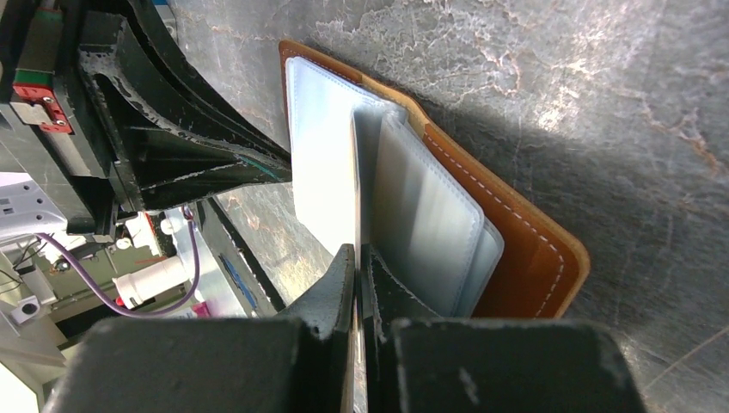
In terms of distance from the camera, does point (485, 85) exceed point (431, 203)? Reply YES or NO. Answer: NO
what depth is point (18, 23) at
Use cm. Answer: approx. 10.3cm
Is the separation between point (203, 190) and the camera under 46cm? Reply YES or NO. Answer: YES
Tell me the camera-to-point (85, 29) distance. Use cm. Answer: approx. 10.8cm
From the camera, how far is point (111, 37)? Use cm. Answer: approx. 10.9cm
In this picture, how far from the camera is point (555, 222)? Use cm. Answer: approx. 9.8cm
